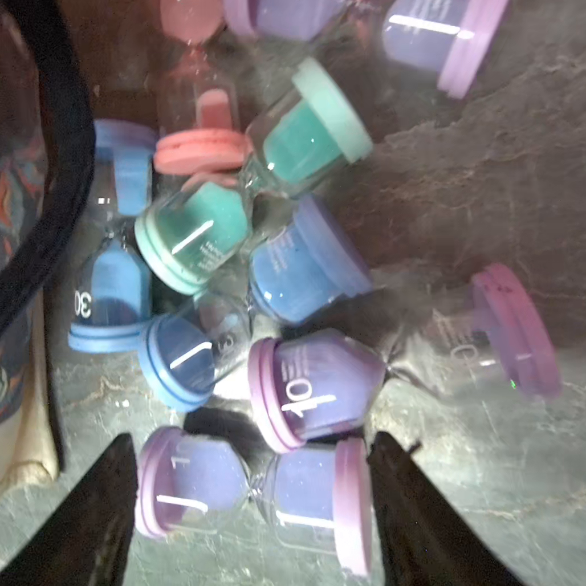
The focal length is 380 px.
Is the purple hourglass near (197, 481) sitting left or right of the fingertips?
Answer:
left
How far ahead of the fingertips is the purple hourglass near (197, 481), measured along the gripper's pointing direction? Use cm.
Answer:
4.7 centimeters
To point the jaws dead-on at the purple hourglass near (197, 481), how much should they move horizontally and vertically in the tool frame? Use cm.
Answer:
left by 2.3 centimeters / down by 7.8 centimeters
